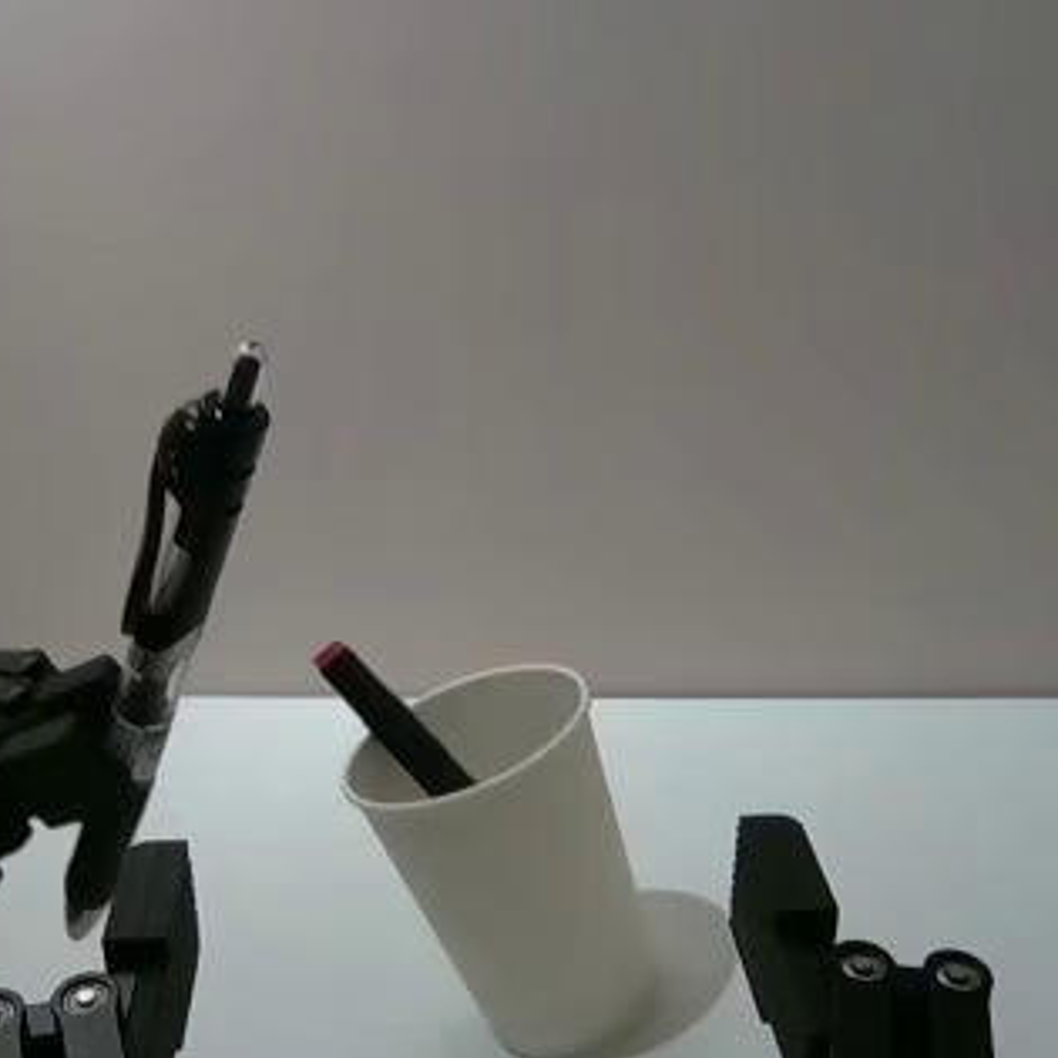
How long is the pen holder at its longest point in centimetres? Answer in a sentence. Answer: Physically, the pen holder is about 13.0 centimetres in length.
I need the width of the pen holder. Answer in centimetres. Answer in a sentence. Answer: In reality, the pen holder is 7.0 centimetres wide.
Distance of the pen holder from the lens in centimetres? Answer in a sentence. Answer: The distance from the camera to the pen holder comes out to 41.7 centimetres.
